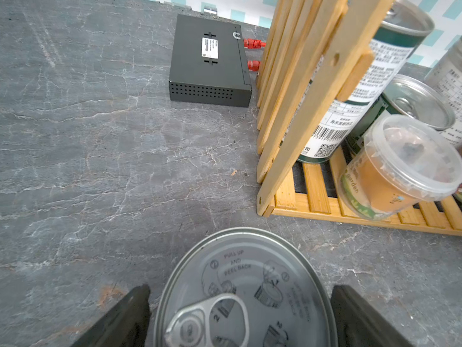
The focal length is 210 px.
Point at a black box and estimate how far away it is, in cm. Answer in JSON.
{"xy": [209, 71], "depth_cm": 26.2}
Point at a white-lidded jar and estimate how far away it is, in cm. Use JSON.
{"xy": [406, 168], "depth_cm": 14.1}
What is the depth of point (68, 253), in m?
0.157
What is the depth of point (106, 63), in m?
0.274
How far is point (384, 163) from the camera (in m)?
0.148
